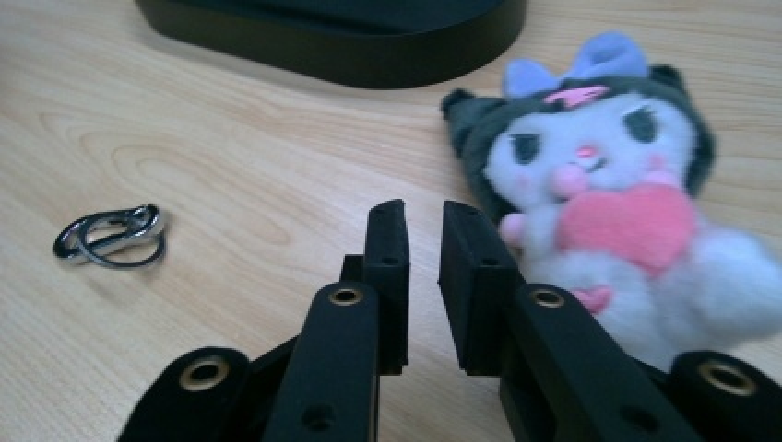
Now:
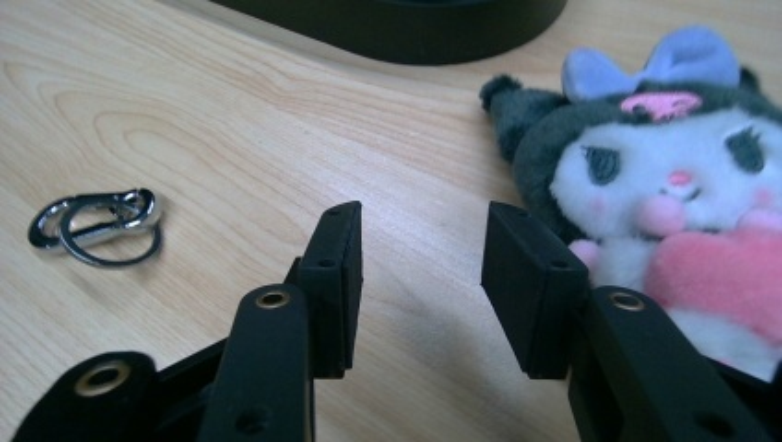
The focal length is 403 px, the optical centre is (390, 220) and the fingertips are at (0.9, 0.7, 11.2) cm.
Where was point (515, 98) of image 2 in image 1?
[466, 106]
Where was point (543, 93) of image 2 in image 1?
[489, 99]
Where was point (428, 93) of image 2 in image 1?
[399, 111]
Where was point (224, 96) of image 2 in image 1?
[222, 127]
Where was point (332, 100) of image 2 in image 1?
[315, 123]
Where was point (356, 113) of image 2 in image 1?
[335, 132]
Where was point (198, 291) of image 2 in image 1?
[194, 288]
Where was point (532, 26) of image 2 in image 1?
[490, 48]
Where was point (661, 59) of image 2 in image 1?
[582, 61]
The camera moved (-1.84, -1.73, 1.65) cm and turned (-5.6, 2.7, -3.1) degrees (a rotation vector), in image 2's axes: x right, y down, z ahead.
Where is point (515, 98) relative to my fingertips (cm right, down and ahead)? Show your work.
In image 1: (466, 106)
Lens distortion: small
Without the rotation = (466, 106) rotated by (5.6, -2.7, 3.1) degrees = (456, 67)
Shift in x = 456 - 515 = -59 px
Pixels from centre = 456 - 390 = 66 px
Depth = (focal length * move right - pixels from centre * move ahead) / shift = (403 * (-1.84) - 66 * 1.65) / (-59) = (-741.52 - 108.9) / (-59) = -850.42 / (-59) = 14.4 cm
Right of the camera = (x - centre x) * depth / focal length = (515 - 390) * 14.4 / 403 = 4.5 cm
Down from the camera = (y - centre y) * depth / focal length = (98 - 220) * 14.4 / 403 = -4.4 cm
Offset = (right, down, depth) - fingertips = (4.5, -4.4, 14.4) - (0.9, 0.7, 11.2) = (3.6, -5.1, 3.2) cm
Between the fingers? no
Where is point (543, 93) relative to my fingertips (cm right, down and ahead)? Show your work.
In image 1: (489, 99)
Lens distortion: small
Without the rotation = (489, 99) rotated by (5.6, -2.7, 3.1) degrees = (480, 61)
Shift in x = 480 - 543 = -63 px
Pixels from centre = 480 - 390 = 90 px
Depth = (focal length * move right - pixels from centre * move ahead) / shift = (403 * (-1.84) - 90 * 1.65) / (-63) = (-741.52 - 148.5) / (-63) = -890.02 / (-63) = 14.1 cm
Right of the camera = (x - centre x) * depth / focal length = (543 - 390) * 14.1 / 403 = 5.4 cm
Down from the camera = (y - centre y) * depth / focal length = (93 - 220) * 14.1 / 403 = -4.4 cm
Offset = (right, down, depth) - fingertips = (5.4, -4.4, 14.1) - (0.9, 0.7, 11.2) = (4.5, -5.1, 2.9) cm
Between the fingers? no
